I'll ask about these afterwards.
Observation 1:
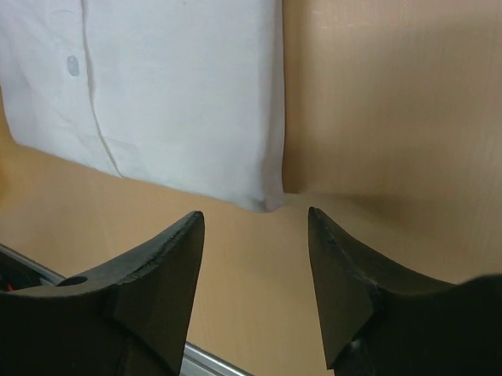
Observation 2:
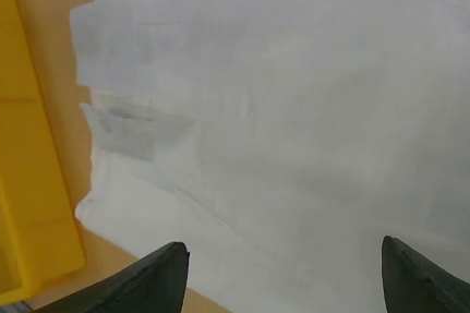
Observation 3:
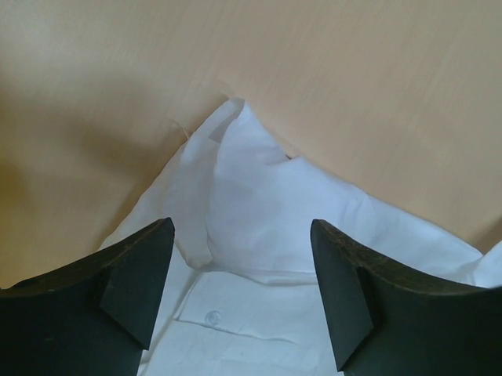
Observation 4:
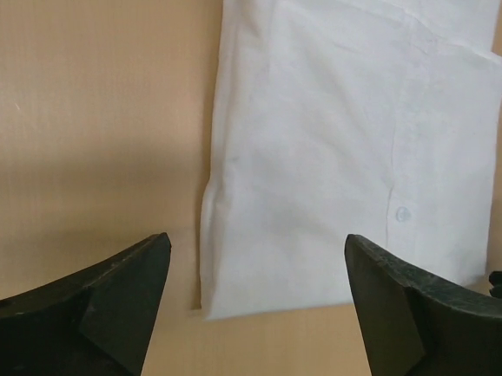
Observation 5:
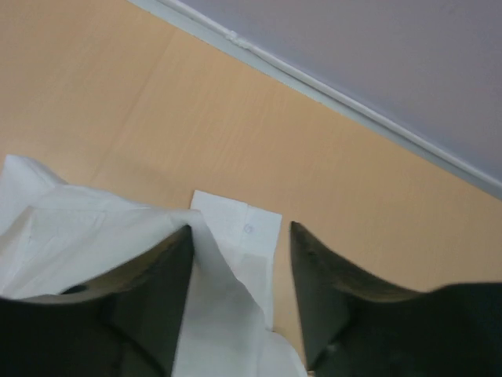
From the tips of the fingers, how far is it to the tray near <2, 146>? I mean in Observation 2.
14 in.
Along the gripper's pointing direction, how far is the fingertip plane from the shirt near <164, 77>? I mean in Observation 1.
3 in.
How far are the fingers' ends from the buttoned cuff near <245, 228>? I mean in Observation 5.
8 in.
